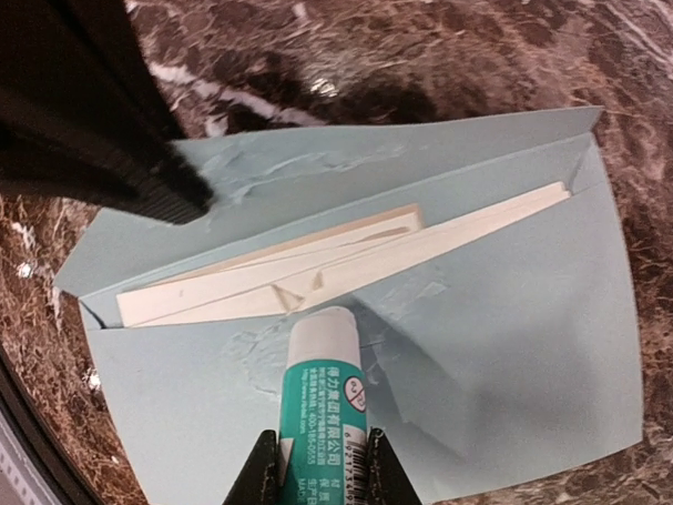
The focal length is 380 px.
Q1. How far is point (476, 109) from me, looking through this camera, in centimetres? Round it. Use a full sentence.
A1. In this image, the depth of point (476, 109) is roughly 11 centimetres.

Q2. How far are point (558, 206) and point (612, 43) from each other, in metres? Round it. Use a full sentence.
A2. Taking depth into account, point (558, 206) and point (612, 43) are 0.07 metres apart.

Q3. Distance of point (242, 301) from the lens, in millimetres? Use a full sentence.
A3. In camera coordinates, point (242, 301) has a depth of 129 millimetres.

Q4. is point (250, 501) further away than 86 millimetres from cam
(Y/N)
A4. N

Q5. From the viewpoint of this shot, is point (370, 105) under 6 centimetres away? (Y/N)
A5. N

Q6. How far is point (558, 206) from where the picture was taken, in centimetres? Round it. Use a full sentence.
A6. Along the camera's viewing axis, point (558, 206) is 10 centimetres out.

